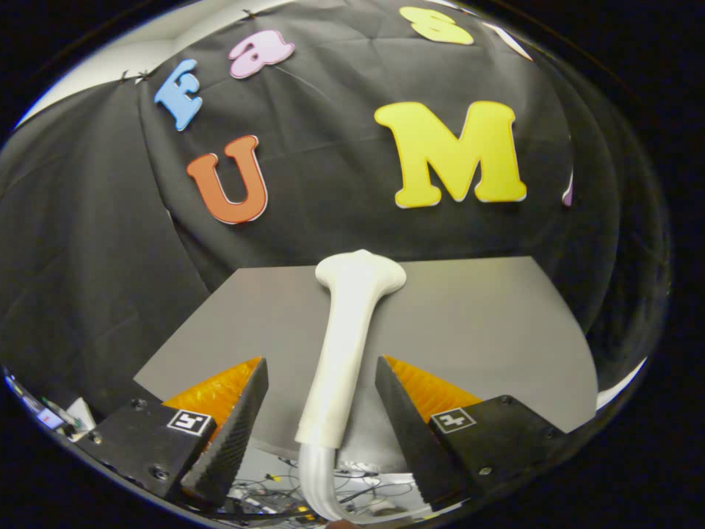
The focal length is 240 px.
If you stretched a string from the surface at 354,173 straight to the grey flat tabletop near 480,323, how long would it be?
I'd say 457 millimeters.
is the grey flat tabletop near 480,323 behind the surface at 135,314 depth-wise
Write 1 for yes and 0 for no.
0
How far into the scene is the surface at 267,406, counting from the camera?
It's roughly 170 millimeters from the lens.
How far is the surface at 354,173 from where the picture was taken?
The depth is 525 millimeters.
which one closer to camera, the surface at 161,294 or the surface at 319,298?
That would be the surface at 319,298.
